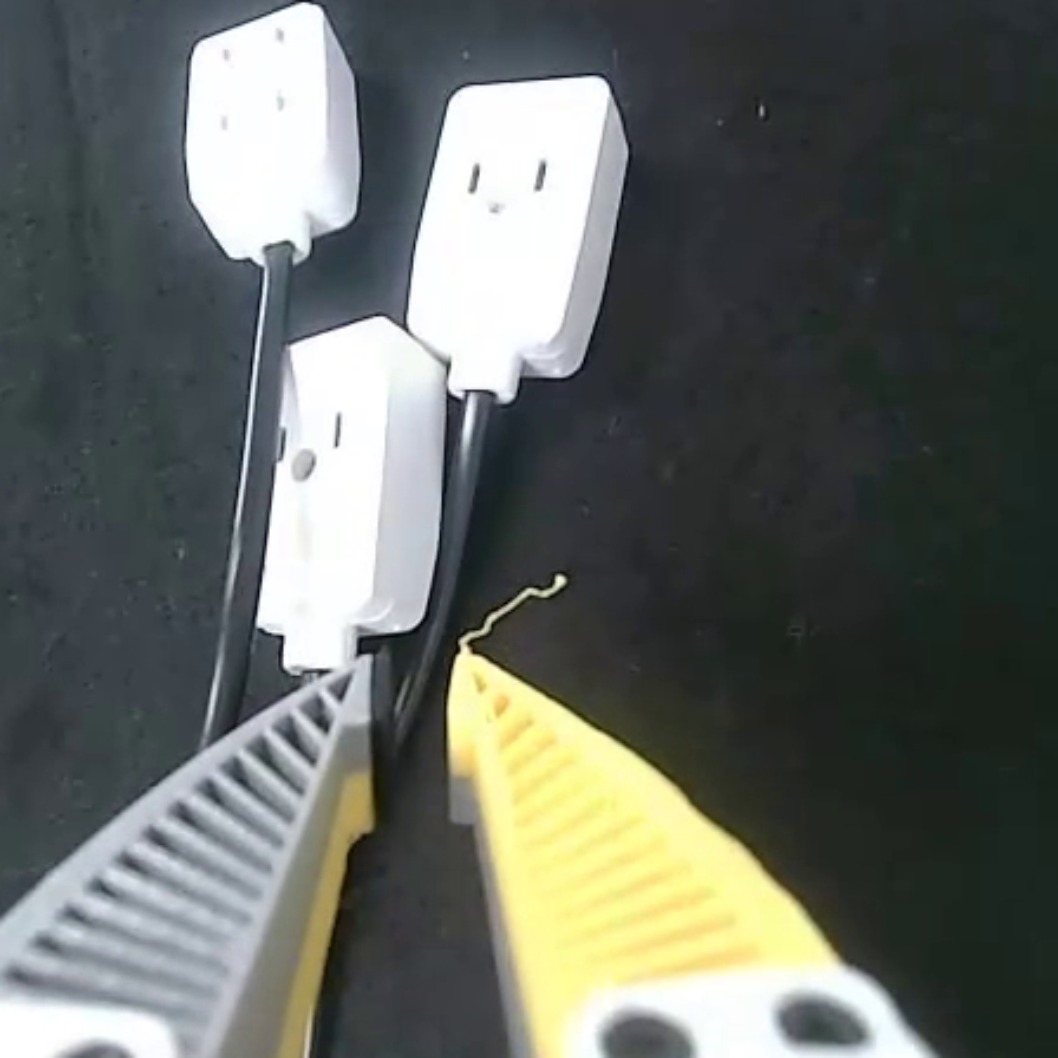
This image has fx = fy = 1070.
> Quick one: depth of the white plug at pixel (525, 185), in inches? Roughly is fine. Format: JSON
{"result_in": 7}
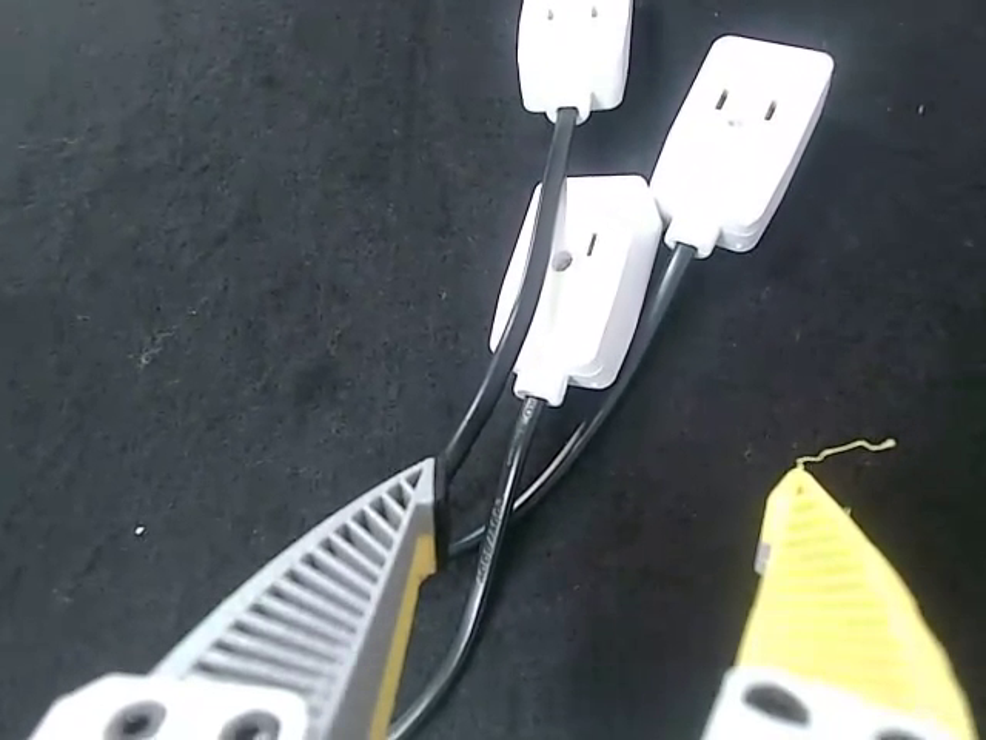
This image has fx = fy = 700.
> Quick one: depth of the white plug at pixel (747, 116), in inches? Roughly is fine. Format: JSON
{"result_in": 7}
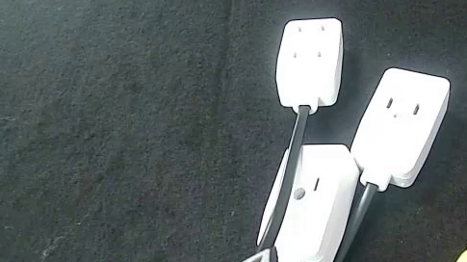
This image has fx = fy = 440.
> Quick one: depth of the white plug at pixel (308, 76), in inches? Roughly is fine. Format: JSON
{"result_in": 8}
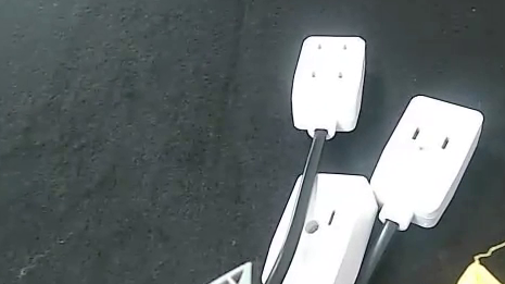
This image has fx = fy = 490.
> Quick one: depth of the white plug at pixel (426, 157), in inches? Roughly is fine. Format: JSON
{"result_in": 7}
